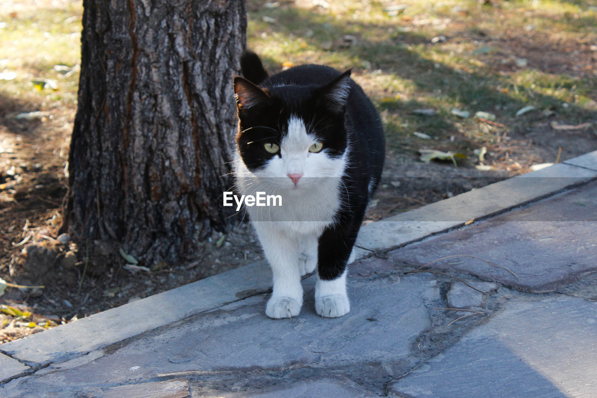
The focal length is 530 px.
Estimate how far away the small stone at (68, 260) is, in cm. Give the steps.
Edges: (69, 251), (69, 269)
Physical size ≈ 10.1 cm
Size in the image = 269 − 251 = 18 px
Depth = focal length × physical size ÷ size in the image = 530 × 10.1 ÷ 18 = 297.4 cm
